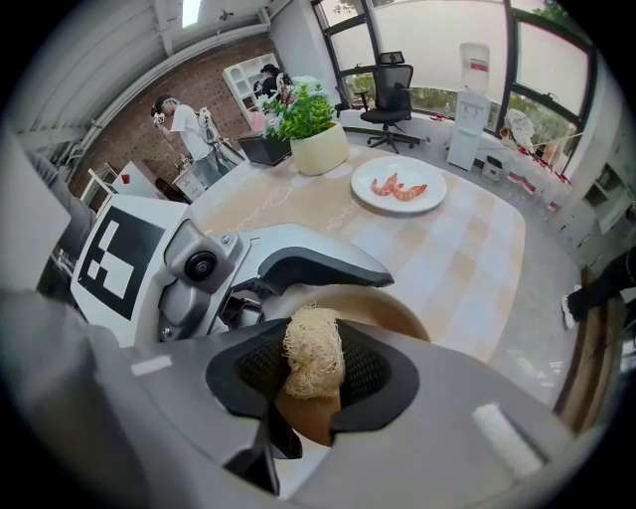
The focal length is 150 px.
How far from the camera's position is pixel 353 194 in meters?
0.24

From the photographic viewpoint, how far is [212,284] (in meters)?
0.08

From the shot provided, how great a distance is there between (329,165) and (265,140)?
196 mm

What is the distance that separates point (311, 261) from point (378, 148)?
2.21 metres

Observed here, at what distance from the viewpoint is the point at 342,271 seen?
0.10 meters

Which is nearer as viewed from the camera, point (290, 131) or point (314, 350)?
point (314, 350)

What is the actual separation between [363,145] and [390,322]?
243.4 cm

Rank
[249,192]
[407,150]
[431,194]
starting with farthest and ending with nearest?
[407,150] > [249,192] > [431,194]

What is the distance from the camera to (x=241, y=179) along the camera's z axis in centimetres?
41.6

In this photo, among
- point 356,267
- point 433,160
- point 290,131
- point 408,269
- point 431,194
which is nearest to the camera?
point 356,267

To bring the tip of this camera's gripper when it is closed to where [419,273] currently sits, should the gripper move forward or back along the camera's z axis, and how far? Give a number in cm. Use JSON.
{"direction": "forward", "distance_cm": 3.7}

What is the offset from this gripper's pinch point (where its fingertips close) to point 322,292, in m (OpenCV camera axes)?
(0.011, -0.017, 0.011)

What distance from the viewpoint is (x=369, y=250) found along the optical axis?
17.6 cm

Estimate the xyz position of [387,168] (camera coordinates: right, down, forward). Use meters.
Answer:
(0.127, -0.144, 0.239)

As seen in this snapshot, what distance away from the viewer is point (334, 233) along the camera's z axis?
205 millimetres

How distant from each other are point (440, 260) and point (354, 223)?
0.12 metres

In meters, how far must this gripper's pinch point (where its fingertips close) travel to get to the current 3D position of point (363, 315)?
0.05

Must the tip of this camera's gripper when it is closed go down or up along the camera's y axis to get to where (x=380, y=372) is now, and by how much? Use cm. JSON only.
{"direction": "down", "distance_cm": 1.9}

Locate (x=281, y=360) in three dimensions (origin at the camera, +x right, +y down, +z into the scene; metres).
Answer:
(-0.021, 0.068, 0.078)

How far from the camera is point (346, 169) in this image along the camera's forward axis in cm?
28.3

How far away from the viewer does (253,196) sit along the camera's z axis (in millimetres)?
330

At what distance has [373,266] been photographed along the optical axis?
0.332 feet

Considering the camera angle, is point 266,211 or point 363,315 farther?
point 266,211

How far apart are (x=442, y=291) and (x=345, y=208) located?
6.68 inches

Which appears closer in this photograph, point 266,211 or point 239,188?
point 266,211

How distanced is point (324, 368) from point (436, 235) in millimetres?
190

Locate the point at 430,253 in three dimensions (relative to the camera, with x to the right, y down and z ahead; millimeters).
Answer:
(133, 5, 151)
